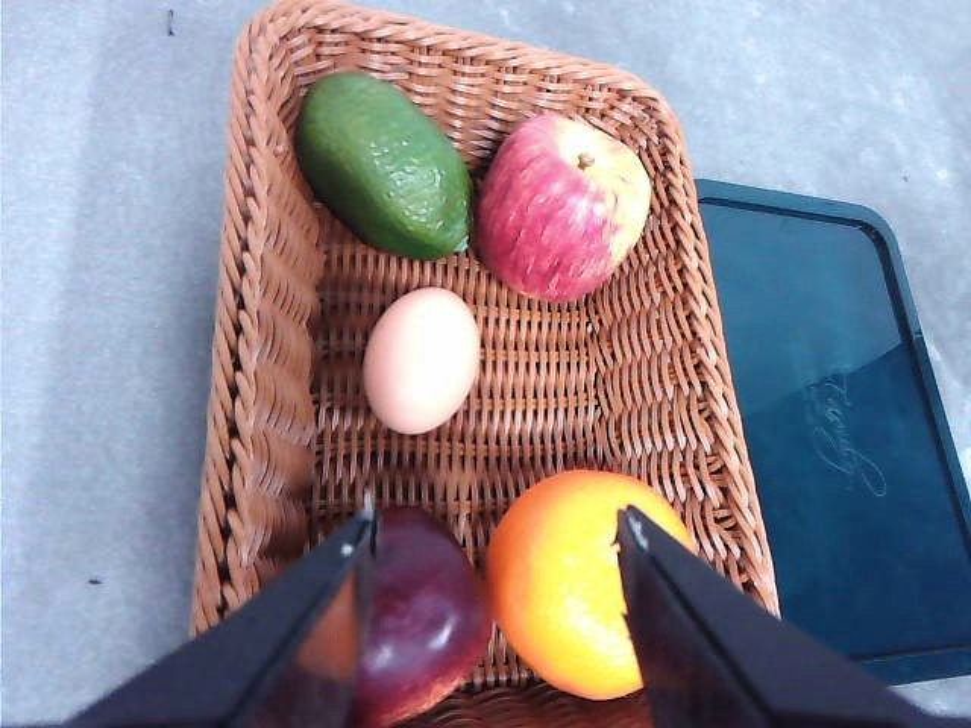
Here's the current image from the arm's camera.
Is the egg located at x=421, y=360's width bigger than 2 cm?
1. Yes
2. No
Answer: 1
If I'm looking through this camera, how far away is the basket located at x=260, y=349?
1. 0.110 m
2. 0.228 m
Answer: 2
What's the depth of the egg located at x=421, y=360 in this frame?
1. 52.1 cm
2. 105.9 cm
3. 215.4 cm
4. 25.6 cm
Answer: 4
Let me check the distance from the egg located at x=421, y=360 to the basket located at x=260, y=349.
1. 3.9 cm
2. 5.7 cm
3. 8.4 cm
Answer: 2
